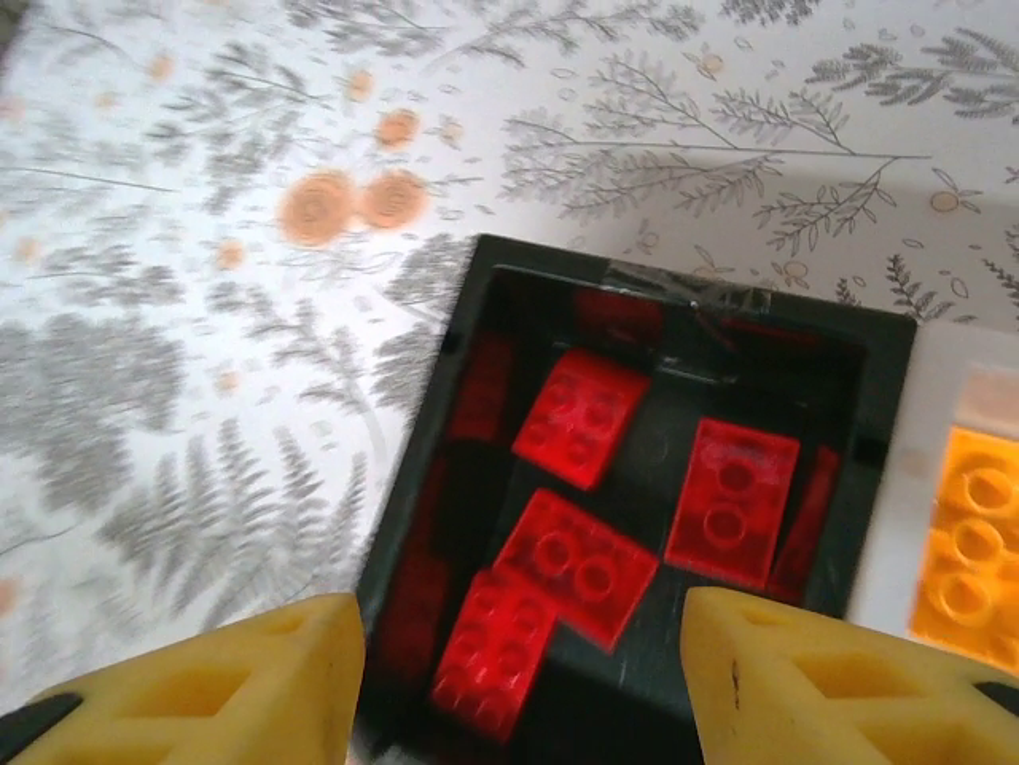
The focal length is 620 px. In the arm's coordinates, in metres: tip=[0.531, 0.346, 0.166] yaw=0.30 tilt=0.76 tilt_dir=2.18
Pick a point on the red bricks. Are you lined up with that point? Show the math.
Red bricks: at (577, 561)
Spot straight below the gripper: (621, 583)
Offset right in the picture ≈ -0.015 m
Offset up in the picture ≈ 0.007 m
Picture right, in the arm's axes = (cos(yaw), sin(yaw)) = (cos(0.30), sin(0.30)) = (0.955, 0.296)
Picture up, in the arm's axes = (-sin(yaw), cos(yaw)) = (-0.296, 0.955)
Move = offset right × picture right + offset up × picture up = -0.015 × (0.955, 0.296) + 0.007 × (-0.296, 0.955) = (-0.016, 0.002) m
Goal = tip + move = (0.531, 0.346) + (-0.016, 0.002) = (0.515, 0.348) m
Distance to move = √((-0.016)² + 0.002²) = 0.016 m
Lined up (within 0.02 m)? 0.016 < 0.02, so yes
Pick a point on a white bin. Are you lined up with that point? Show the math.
White bin: at (956, 383)
Spot straight below the gripper: (621, 583)
Offset right in the picture ≈ 0.088 m
Offset up in the picture ≈ 0.045 m
Picture right, in the arm's axes = (cos(yaw), sin(yaw)) = (cos(0.30), sin(0.30)) = (0.955, 0.296)
Picture up, in the arm's axes = (-sin(yaw), cos(yaw)) = (-0.296, 0.955)
Move = offset right × picture right + offset up × picture up = 0.088 × (0.955, 0.296) + 0.045 × (-0.296, 0.955) = (0.071, 0.069) m
Goal = tip + move = (0.531, 0.346) + (0.071, 0.069) = (0.602, 0.415) m
Distance to move = √(0.071² + 0.069²) = 0.099 m
Lined up (within 0.02 m)? 0.099 ≥ 0.02, so no
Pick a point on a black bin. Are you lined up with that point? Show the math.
Black bin: at (701, 306)
Spot straight below the gripper: (621, 583)
Offset right in the picture ≈ 0.033 m
Offset up in the picture ≈ 0.072 m
Picture right, in the arm's axes = (cos(yaw), sin(yaw)) = (cos(0.30), sin(0.30)) = (0.955, 0.296)
Picture up, in the arm's axes = (-sin(yaw), cos(yaw)) = (-0.296, 0.955)
Move = offset right × picture right + offset up × picture up = 0.033 × (0.955, 0.296) + 0.072 × (-0.296, 0.955) = (0.010, 0.079) m
Goal = tip + move = (0.531, 0.346) + (0.010, 0.079) = (0.541, 0.425) m
Distance to move = √(0.010² + 0.079²) = 0.080 m
Lined up (within 0.02 m)? 0.080 ≥ 0.02, so no
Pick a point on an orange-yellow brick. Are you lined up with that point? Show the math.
Orange-yellow brick: at (972, 550)
Spot straight below the gripper: (621, 583)
Offset right in the picture ≈ 0.104 m
Offset up in the picture ≈ 0.008 m
Picture right, in the arm's axes = (cos(yaw), sin(yaw)) = (cos(0.30), sin(0.30)) = (0.955, 0.296)
Picture up, in the arm's axes = (-sin(yaw), cos(yaw)) = (-0.296, 0.955)
Move = offset right × picture right + offset up × picture up = 0.104 × (0.955, 0.296) + 0.008 × (-0.296, 0.955) = (0.097, 0.038) m
Goal = tip + move = (0.531, 0.346) + (0.097, 0.038) = (0.628, 0.384) m
Distance to move = √(0.097² + 0.038²) = 0.104 m
Lined up (within 0.02 m)? 0.104 ≥ 0.02, so no
